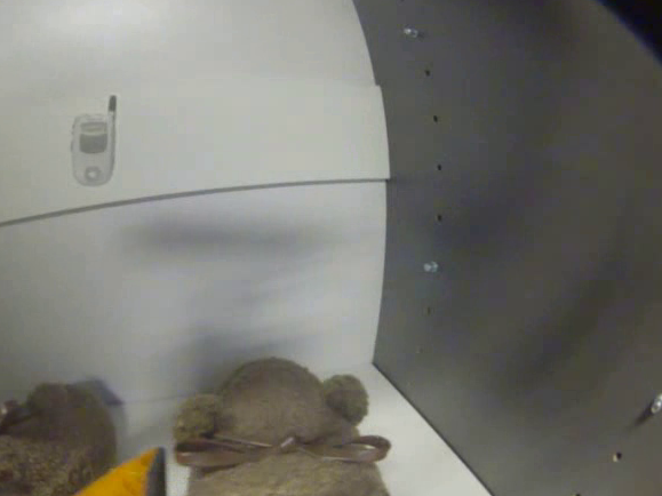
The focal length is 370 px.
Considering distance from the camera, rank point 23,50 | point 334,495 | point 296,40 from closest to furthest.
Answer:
point 334,495 → point 23,50 → point 296,40

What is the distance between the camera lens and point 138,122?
177 mm

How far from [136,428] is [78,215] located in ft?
0.527

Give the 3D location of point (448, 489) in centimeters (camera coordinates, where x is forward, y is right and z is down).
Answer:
(16.3, 8.1, 14.4)

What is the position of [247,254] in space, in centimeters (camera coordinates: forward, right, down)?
(22.1, -5.0, 0.4)

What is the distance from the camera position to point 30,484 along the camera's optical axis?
0.077 metres

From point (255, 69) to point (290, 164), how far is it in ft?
0.232

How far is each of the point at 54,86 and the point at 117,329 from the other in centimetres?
17.8

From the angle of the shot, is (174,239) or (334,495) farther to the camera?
(174,239)

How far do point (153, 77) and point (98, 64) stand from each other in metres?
0.034

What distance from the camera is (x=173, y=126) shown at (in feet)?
0.608

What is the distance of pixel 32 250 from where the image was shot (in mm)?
164

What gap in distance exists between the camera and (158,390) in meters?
0.218

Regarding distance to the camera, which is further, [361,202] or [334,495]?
[361,202]

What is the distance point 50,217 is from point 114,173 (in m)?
0.047

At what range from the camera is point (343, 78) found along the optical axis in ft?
0.729

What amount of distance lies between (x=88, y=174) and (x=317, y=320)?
18.1cm

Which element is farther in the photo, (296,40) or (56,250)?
(296,40)

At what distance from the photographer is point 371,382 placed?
0.264m

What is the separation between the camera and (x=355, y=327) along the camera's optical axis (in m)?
0.269

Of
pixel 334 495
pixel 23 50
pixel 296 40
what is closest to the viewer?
pixel 334 495

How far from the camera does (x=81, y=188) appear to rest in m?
0.170

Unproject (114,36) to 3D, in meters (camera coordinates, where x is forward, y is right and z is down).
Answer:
(0.160, -0.106, -0.151)
